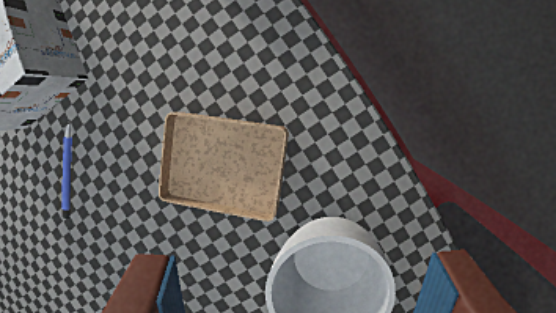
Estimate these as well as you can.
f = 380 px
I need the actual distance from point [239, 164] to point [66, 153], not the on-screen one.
7.7 in
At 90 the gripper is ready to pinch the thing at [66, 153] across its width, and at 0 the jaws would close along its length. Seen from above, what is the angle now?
83 degrees
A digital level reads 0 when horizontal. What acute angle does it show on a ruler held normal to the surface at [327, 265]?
90 degrees
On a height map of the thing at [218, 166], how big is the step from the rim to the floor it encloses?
0.8 in
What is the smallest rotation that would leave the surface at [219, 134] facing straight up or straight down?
0 degrees
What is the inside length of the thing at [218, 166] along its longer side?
4.3 in
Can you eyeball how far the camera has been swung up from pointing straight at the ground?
11 degrees
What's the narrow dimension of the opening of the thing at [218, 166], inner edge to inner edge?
3.1 in
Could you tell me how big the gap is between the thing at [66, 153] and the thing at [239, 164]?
4.8 in
